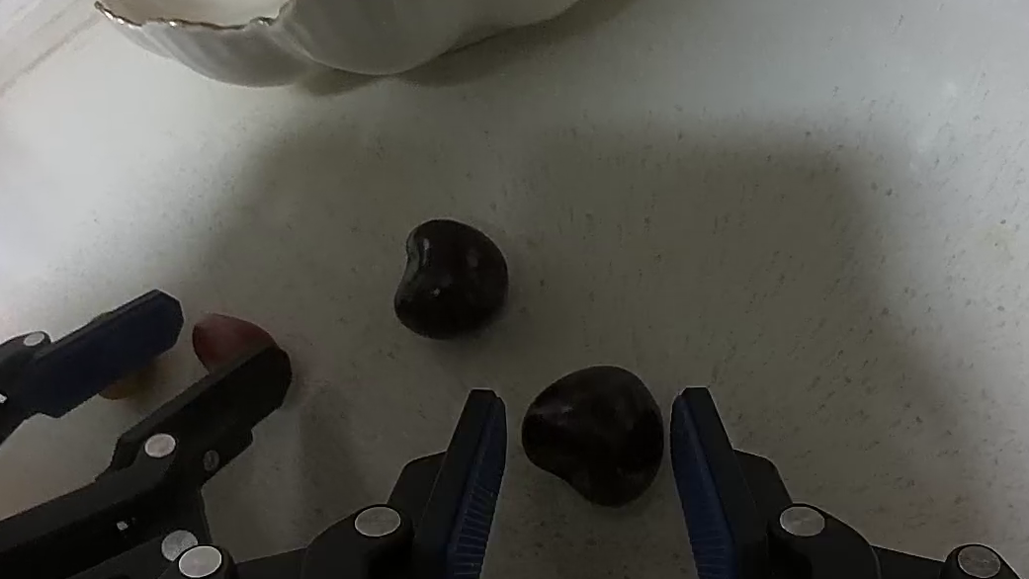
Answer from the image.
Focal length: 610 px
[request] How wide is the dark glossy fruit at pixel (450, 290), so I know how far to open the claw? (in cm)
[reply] About 2.6cm across.
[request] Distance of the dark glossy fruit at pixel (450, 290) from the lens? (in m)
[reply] That's 0.139m.
